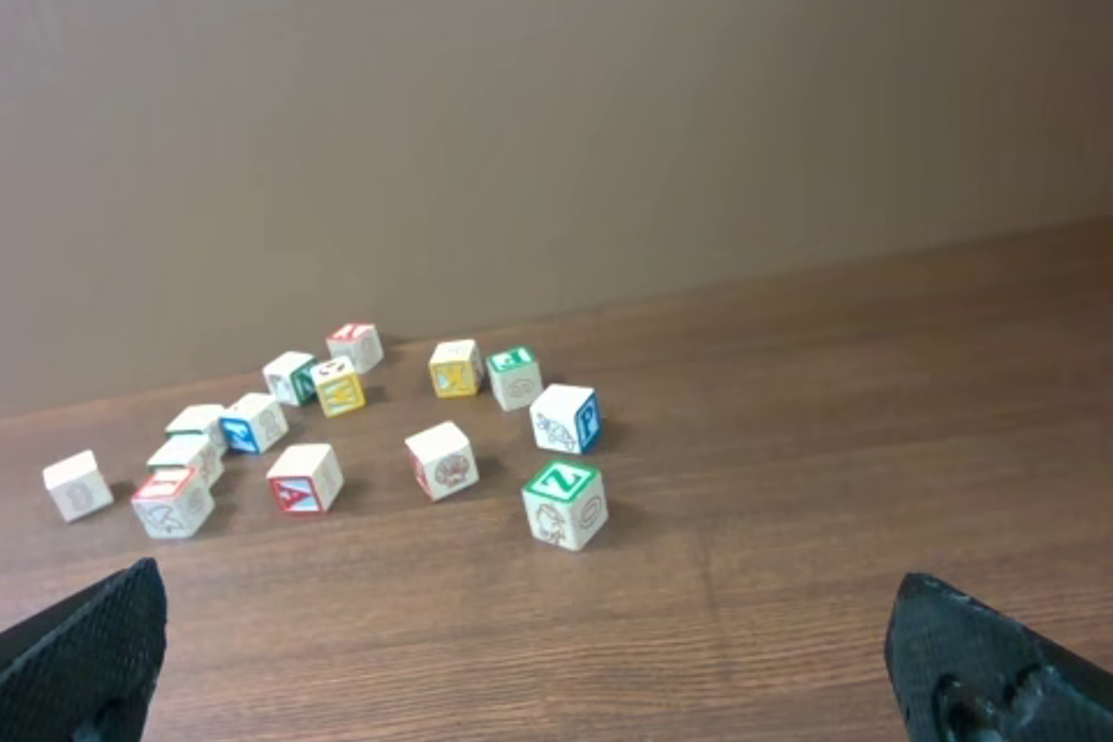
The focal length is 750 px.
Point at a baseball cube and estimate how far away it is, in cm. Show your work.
Position in the image: (563, 493)
Endpoints: (558, 460), (573, 549)
Size in the image = √((573 − 558)² + (549 − 460)²) = 90 px
Actual size ≈ 4.5 cm
Distance from the camera = focal length × actual size / size in the image = 750 × 4.5 / 90 = 37.5 cm
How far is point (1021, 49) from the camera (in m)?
0.554
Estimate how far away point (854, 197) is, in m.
0.601
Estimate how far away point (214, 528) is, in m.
0.449
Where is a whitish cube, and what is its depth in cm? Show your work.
Position in the image: (75, 477)
Endpoints: (65, 461), (89, 512)
Size in the image = √((89 − 65)² + (512 − 461)²) = 56 px
Actual size ≈ 3.6 cm
Distance from the camera = focal length × actual size / size in the image = 750 × 3.6 / 56 = 48.2 cm
